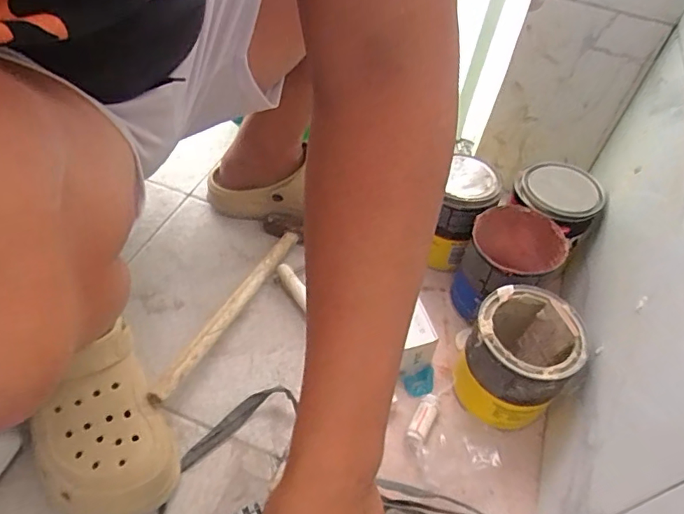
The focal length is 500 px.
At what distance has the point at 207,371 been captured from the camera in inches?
23.14

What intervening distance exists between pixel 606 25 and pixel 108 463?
2.389ft

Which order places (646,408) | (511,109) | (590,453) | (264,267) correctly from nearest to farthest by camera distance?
(646,408) → (590,453) → (264,267) → (511,109)

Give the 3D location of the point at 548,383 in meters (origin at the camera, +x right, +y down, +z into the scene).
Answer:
(0.189, 0.116, 0.459)

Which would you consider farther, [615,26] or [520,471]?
[615,26]

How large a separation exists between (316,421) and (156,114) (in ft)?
1.029

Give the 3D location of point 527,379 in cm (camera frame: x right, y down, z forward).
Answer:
(17.0, 11.2, 45.9)

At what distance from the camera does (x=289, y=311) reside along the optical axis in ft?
2.117

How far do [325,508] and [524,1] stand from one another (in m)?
0.637

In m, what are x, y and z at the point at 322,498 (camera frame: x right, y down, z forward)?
(-0.011, 0.140, 0.290)

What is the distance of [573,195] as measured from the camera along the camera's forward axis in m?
0.619

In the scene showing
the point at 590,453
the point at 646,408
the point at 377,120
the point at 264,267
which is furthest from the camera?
the point at 264,267

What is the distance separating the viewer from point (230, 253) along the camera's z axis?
0.705 meters

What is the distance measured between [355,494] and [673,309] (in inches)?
10.92

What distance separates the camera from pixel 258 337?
618mm

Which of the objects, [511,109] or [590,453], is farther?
[511,109]

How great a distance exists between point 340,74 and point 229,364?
1.328 feet

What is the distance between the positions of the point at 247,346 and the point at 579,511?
0.380 m

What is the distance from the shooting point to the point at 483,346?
486mm

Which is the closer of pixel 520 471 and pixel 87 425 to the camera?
pixel 87 425

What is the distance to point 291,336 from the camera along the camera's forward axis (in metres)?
0.622

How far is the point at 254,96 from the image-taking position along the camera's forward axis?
0.549 m

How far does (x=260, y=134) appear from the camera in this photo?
26.77 inches
